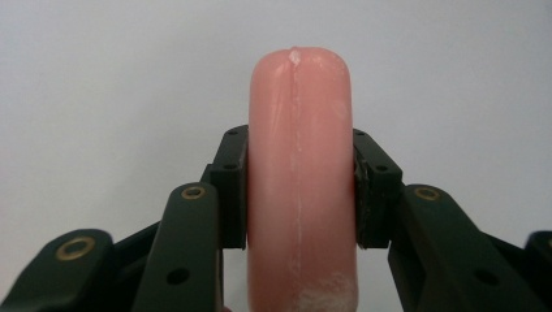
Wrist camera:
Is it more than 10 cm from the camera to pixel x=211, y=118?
Yes
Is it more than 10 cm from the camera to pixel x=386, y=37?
Yes
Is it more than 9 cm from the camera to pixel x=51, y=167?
Yes
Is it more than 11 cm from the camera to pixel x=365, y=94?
Yes
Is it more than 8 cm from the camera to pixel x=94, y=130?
Yes
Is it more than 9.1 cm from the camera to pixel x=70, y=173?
Yes
